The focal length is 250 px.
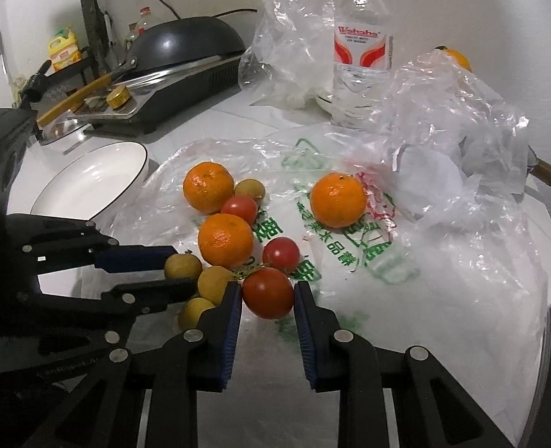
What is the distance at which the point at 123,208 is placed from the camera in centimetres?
20.5

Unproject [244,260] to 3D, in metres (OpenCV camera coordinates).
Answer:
(-0.021, 0.025, 0.167)

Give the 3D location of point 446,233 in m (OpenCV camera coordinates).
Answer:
(0.131, 0.007, 0.161)

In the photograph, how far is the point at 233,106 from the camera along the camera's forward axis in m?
0.421

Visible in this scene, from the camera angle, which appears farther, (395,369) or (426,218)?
(426,218)

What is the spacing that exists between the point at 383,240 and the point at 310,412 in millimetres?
138

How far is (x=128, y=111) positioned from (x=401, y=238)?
37.2cm

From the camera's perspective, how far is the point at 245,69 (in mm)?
358

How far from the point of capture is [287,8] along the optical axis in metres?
0.219

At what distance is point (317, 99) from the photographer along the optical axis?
355 mm

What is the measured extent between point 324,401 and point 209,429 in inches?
2.64

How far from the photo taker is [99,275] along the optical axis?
0.167 metres

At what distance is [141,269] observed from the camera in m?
0.156

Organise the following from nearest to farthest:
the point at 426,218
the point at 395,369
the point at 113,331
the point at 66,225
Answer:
the point at 395,369, the point at 113,331, the point at 66,225, the point at 426,218

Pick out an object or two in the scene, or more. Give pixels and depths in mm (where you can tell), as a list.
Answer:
- red tomato [268, 289]: 113 mm
- cooker [185, 45]: 384 mm
- white plate [94, 175]: 279 mm
- water bottle [359, 57]

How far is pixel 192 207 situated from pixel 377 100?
214mm

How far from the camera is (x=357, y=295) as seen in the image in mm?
160

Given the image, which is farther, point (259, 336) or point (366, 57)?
point (366, 57)
